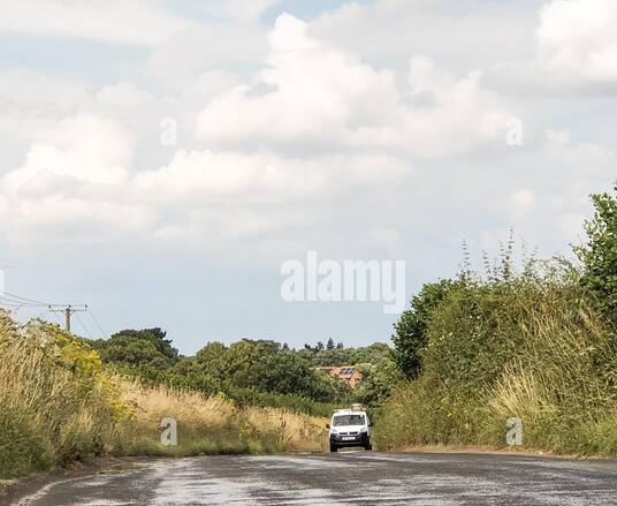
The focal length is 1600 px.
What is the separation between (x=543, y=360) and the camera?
29506mm

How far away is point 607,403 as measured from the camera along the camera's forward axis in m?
25.1

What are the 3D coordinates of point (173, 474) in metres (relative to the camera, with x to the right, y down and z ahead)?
(-1.65, 2.69, 19.44)

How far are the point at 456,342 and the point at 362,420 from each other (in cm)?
1571

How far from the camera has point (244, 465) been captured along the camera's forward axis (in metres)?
22.3

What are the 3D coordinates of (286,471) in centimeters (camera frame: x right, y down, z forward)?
(-26, 251, 1829)

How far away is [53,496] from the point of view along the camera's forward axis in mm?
14614

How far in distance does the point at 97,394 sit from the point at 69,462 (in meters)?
6.59

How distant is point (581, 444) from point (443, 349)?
15.9 m

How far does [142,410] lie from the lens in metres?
46.2

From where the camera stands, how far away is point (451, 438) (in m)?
37.0

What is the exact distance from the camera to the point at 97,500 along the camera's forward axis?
14034 millimetres

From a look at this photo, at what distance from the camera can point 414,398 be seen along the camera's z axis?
42181 millimetres

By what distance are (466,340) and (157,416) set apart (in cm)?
1310

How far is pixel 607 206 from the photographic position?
27631mm

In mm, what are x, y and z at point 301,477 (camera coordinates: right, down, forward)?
(-79, 2351, 16702)
